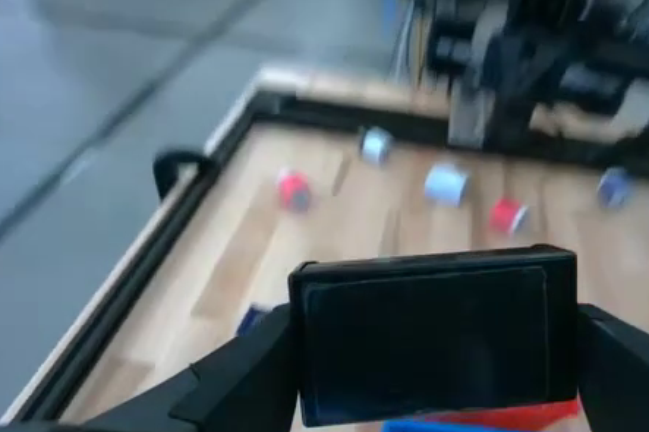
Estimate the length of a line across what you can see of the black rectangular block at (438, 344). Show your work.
Physical size ≈ 3.3 cm
Edge pixels: (430, 255), (444, 411)
Size in the image = sqrt((444 - 430)^2 + (411 - 255)^2) = 157 px
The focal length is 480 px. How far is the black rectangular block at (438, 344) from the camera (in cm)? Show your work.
Depth = focal length * physical size / size in the image = 480 * 3.3 / 157 = 10.1 cm
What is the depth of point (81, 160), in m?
1.89
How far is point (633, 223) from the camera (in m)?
0.61
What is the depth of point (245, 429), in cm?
7.1
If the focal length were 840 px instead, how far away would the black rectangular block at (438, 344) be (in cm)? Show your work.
Depth = focal length * physical size / size in the image = 840 * 3.3 / 157 = 17.7 cm
